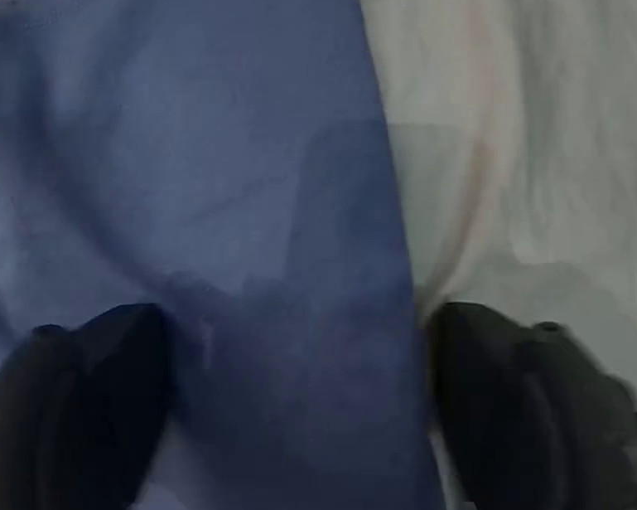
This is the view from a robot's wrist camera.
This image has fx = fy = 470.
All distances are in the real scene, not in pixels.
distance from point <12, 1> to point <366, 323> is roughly 6 inches
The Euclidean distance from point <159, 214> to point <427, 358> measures 3 inches.
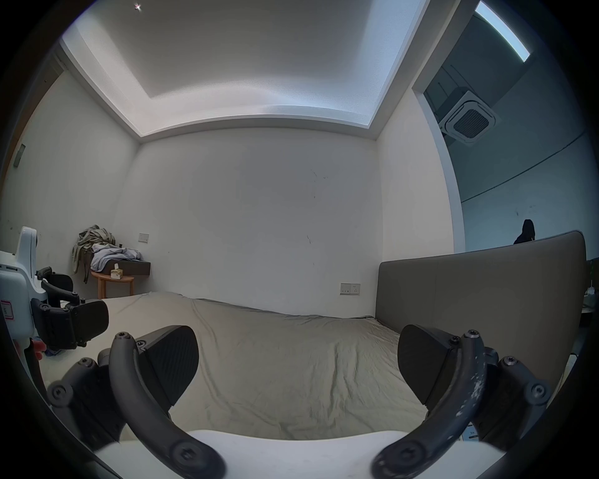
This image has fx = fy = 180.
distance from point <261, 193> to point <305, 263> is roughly 30 inches
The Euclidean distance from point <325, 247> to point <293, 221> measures 14 inches.
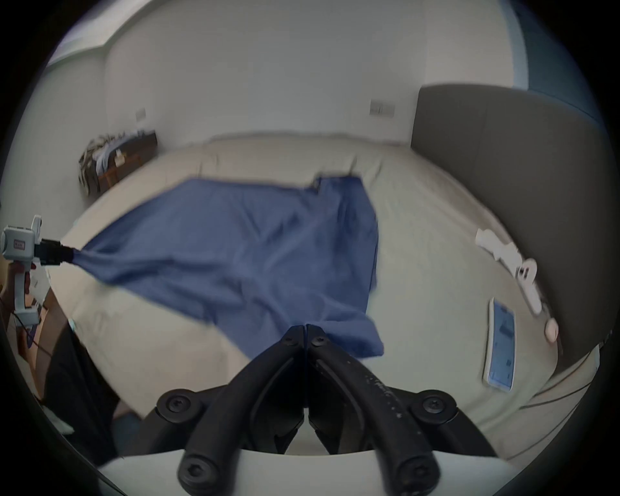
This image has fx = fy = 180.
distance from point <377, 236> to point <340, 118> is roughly 46 inches
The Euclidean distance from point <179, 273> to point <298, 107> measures 52 inches.
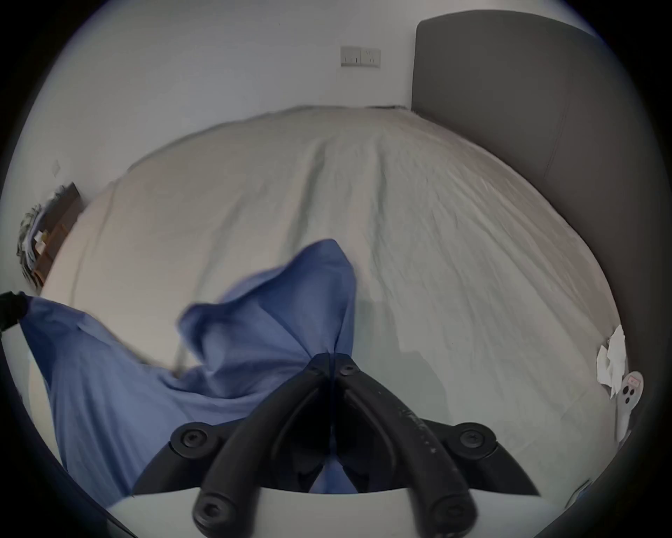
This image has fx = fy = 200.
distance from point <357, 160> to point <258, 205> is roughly 7 inches
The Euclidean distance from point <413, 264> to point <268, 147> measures 16 inches.
